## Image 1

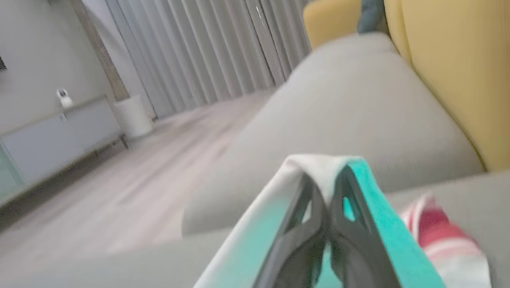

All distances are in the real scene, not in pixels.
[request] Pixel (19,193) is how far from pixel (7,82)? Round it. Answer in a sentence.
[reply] It's about 1.0 m.
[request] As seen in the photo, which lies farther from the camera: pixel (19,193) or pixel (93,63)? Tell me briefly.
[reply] Probably pixel (93,63).
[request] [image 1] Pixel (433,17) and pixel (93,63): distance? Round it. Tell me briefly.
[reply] ~3.6 m
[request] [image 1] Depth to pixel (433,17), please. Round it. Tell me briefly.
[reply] Roughly 0.7 m from the viewpoint.
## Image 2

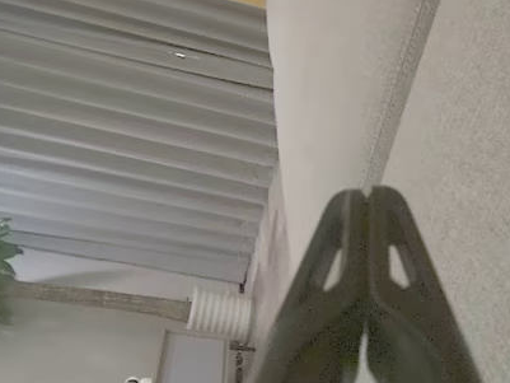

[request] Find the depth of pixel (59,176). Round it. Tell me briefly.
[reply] Looks like 4.2 m.
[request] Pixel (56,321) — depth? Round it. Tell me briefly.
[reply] 3.9 m from the camera.
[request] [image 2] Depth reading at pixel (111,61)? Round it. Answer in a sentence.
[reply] I'd estimate 3.9 m.
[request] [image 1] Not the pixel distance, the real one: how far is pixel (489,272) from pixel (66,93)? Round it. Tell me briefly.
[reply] Somewhere around 3.6 m.
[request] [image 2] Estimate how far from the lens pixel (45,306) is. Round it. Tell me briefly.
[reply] About 4.0 m from the camera.
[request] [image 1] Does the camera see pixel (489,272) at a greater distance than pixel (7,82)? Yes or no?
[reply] no
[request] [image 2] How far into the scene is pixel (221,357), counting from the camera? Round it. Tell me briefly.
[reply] Roughly 3.4 m from the viewpoint.
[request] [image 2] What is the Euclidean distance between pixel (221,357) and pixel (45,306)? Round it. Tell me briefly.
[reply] Estimated: 1.2 m.
